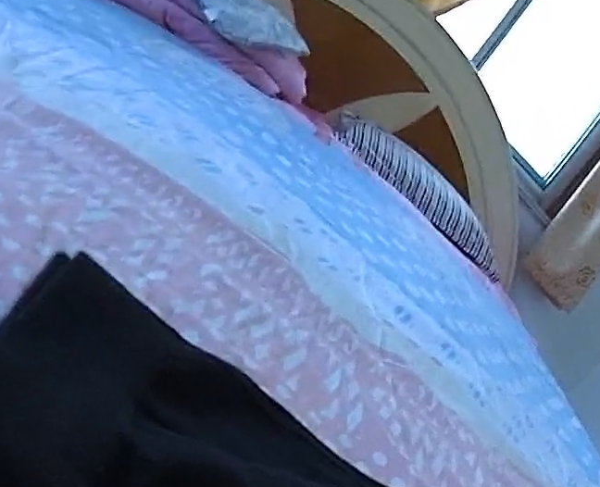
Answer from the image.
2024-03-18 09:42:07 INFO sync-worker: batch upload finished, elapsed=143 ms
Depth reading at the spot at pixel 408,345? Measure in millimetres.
about 528 millimeters
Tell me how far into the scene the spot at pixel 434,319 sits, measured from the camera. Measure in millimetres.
about 710 millimeters
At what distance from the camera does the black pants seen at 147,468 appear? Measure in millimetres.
about 151 millimeters
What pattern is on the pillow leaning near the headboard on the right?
Dark and light stripes
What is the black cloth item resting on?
A bed with a patterned cover
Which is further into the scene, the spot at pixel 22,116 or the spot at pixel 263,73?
the spot at pixel 263,73
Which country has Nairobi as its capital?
Kenya
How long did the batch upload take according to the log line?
The batch upload took 143 ms.
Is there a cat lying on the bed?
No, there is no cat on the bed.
